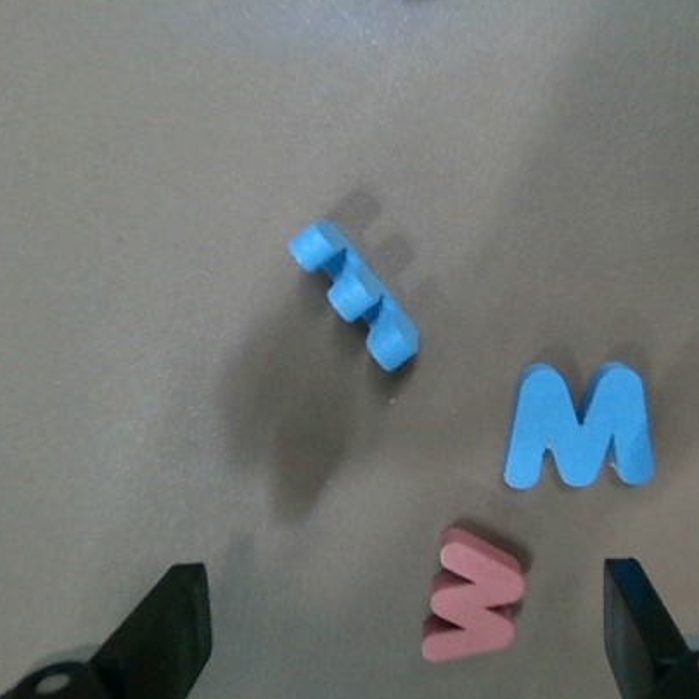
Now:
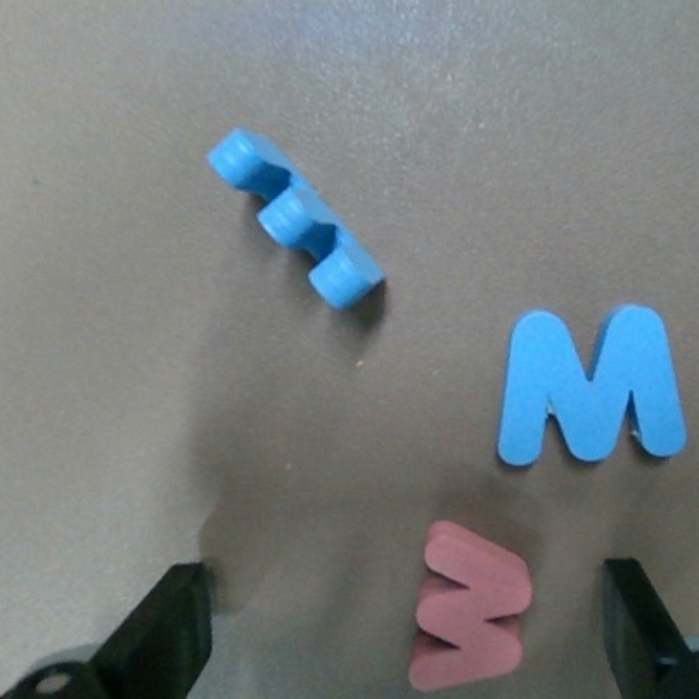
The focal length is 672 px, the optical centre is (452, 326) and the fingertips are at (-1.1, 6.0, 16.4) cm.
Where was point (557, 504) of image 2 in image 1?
[550, 517]
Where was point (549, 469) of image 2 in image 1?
[544, 491]
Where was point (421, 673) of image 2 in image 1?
[431, 647]
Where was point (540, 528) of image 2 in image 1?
[536, 535]
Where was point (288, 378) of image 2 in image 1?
[331, 411]
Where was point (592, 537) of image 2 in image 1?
[577, 543]
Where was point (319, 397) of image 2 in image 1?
[357, 427]
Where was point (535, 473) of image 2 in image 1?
[533, 493]
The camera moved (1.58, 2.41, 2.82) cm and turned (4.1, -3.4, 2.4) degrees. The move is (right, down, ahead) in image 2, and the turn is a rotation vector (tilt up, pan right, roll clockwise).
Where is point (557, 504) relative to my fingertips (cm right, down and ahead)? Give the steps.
Same point in image 1: (550, 517)
Lens distortion: small
With the camera's turn undone = (550, 517) rotated by (-4.1, 3.4, -2.4) degrees = (603, 567)
Disparity in y = 567 − 504 = 63 px
Pixels from centre = 567 − 326 = 241 px
Depth = (focal length × move down − pixels from centre × move ahead) / disparity = (672 × 2.41 − 241 × 2.82) / 63 = (1619.52 − 679.62) / 63 = 939.9 / 63 = 14.9 cm
Right of the camera = (x − centre x) × depth / focal length = (557 − 452) × 14.9 / 672 = 2.3 cm
Down from the camera = (y − centre y) × depth / focal length = (504 − 326) × 14.9 / 672 = 3.9 cm
From the fingertips = (right, down, depth) − fingertips = (2.3, 3.9, 14.9) − (-1.1, 6.0, 16.4) = (3.4, -2.1, -1.5) cm
Between the fingers? no
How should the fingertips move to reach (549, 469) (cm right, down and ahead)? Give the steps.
Same point in image 1: (544, 491)
Lens distortion: small
With the camera's turn undone = (544, 491) rotated by (-4.1, 3.4, -2.4) degrees = (595, 540)
Disparity in y = 540 − 469 = 71 px
Pixels from centre = 540 − 326 = 214 px
Depth = (focal length × move down − pixels from centre × move ahead) / disparity = (672 × 2.41 − 214 × 2.82) / 71 = (1619.52 − 603.48) / 71 = 1016.04 / 71 = 14.3 cm
Right of the camera = (x − centre x) × depth / focal length = (549 − 452) × 14.3 / 672 = 2.1 cm
Down from the camera = (y − centre y) × depth / focal length = (469 − 326) × 14.3 / 672 = 3.0 cm
From the fingertips = (right, down, depth) − fingertips = (2.1, 3.0, 14.3) − (-1.1, 6.0, 16.4) = (3.2, -3.0, -2.1) cm
Between the fingers? no
